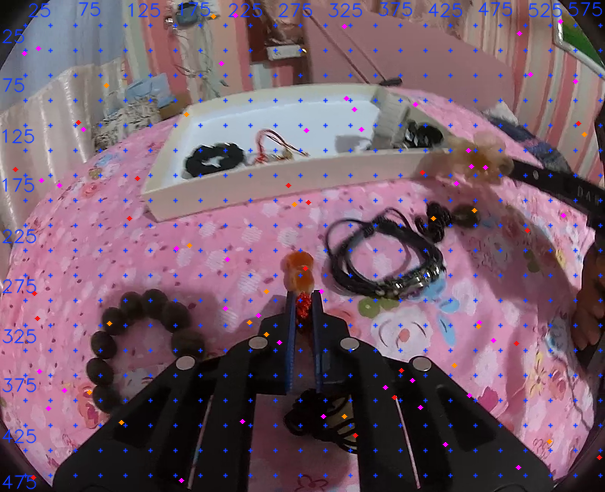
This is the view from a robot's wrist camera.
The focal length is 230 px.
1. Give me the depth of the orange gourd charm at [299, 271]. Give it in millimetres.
approx. 139 millimeters
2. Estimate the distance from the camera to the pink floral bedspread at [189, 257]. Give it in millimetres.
approx. 153 millimeters
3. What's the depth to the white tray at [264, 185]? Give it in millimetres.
approx. 178 millimeters
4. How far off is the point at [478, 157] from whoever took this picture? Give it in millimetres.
approx. 147 millimeters
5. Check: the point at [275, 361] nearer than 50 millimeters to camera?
no
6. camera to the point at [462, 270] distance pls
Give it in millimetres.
approx. 136 millimeters
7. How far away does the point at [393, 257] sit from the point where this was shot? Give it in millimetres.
approx. 147 millimeters
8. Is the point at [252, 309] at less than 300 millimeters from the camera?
yes
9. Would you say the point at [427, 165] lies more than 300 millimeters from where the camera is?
no
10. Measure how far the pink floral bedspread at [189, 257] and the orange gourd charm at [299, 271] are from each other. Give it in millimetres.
approx. 80 millimeters
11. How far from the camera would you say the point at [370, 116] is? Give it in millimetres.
approx. 308 millimeters
